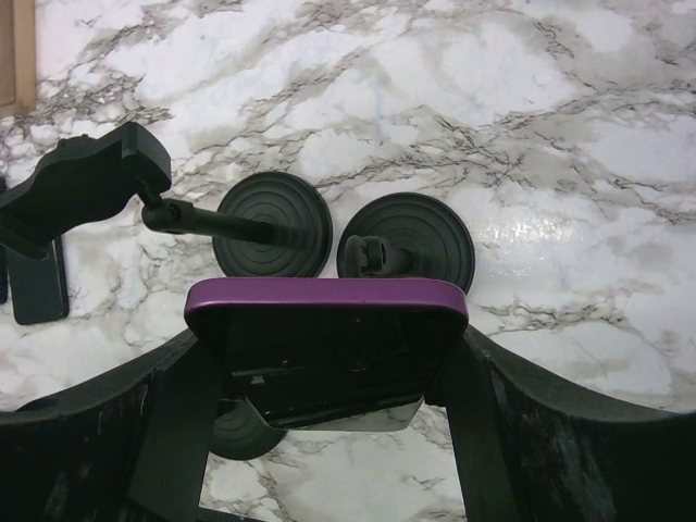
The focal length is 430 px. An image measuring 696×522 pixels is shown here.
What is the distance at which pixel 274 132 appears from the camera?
1.279ft

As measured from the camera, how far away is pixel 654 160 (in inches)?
12.17

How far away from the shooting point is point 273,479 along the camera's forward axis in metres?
0.385

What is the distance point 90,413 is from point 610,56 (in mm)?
389

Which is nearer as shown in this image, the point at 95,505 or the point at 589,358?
the point at 95,505

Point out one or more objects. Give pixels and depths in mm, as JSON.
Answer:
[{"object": "purple phone", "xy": [326, 296], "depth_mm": 98}]

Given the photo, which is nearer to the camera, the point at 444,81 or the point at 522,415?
the point at 522,415

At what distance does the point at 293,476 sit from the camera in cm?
37.9

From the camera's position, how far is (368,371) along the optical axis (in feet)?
0.438

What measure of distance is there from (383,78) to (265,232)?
6.51 inches

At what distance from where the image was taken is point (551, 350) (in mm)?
325

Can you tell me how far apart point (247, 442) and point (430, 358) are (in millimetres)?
306

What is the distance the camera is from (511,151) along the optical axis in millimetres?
336

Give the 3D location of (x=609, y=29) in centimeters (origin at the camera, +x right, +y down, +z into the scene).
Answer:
(19.5, -17.6, 31.9)

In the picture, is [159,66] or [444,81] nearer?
[444,81]

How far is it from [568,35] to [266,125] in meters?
0.259

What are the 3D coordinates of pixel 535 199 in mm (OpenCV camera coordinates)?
(143, -50, 330)

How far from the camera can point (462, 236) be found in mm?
334
